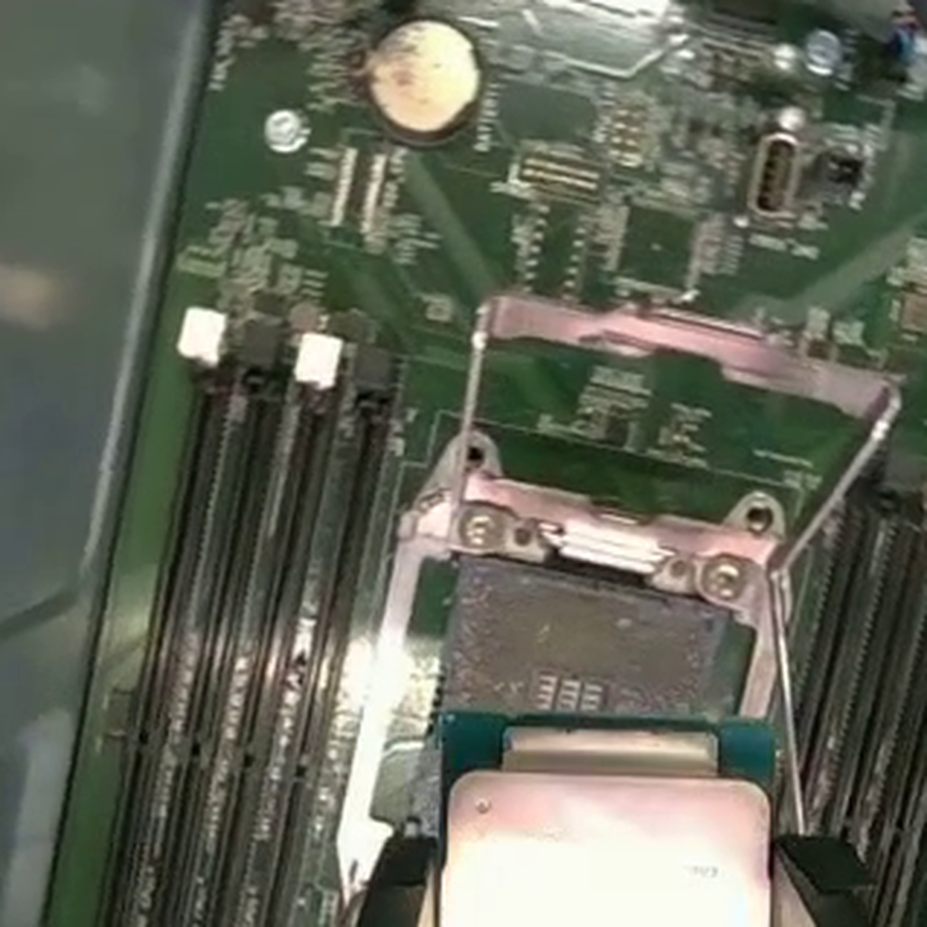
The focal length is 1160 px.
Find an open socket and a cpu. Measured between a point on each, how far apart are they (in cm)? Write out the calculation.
Open socket: at (588, 632), depth: about 21.9 cm
Cpu: at (602, 919), depth: about 15.0 cm
Gap across the image: about 2.6 cm
Depth gap = 21.9 - 15.0 = 6.9 cm
Straight-line distance = sqrt(gap across the image^2 + depth gap^2) = sqrt(2.6^2 + 6.9^2) = 7.4 cm
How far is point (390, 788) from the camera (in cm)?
22.2
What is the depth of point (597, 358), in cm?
21.9
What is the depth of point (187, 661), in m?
0.22
